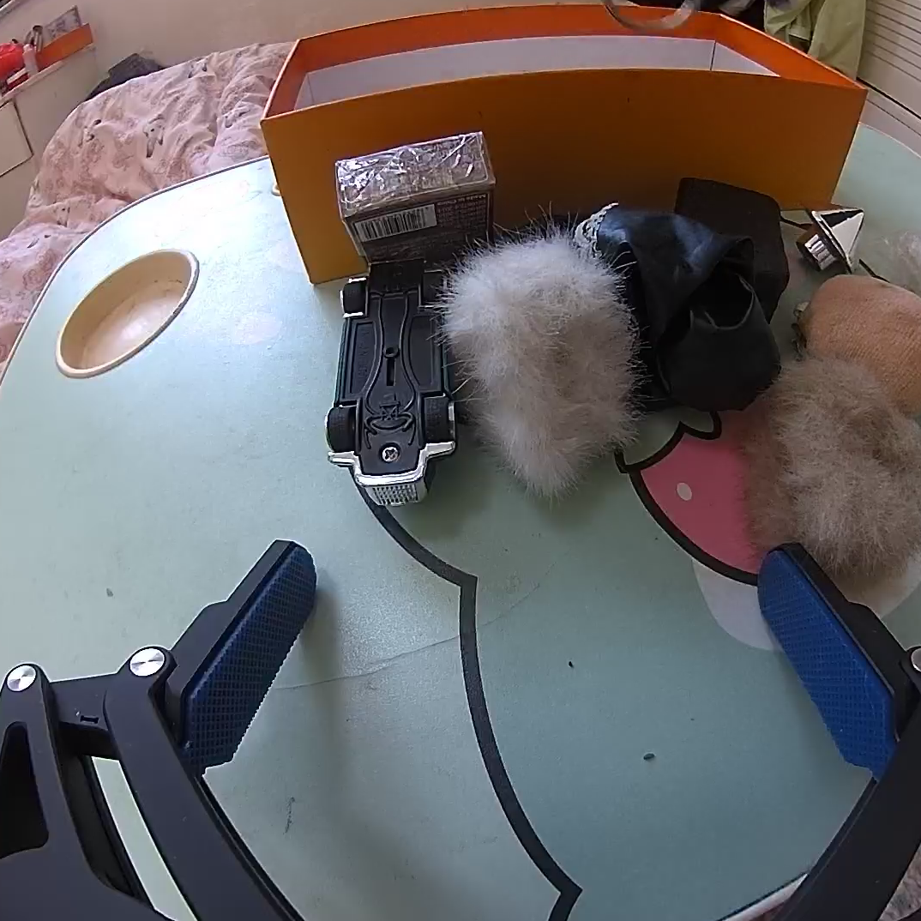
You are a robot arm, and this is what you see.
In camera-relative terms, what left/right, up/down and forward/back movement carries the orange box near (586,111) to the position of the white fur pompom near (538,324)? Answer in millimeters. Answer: 16 millimeters to the left, 78 millimeters down, 50 millimeters back.
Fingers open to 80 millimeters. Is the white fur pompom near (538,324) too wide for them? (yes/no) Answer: No.
